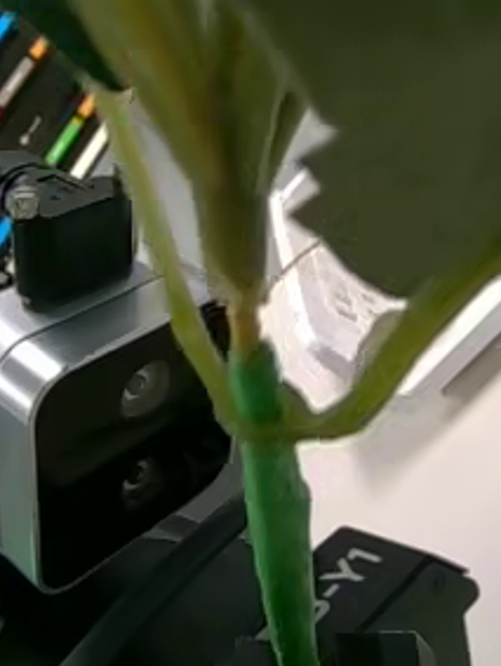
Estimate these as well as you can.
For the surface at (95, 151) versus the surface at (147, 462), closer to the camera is the surface at (147, 462).
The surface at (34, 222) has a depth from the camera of 5.2 inches.
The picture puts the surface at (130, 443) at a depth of 5.8 inches.
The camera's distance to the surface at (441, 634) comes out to 7.3 inches.
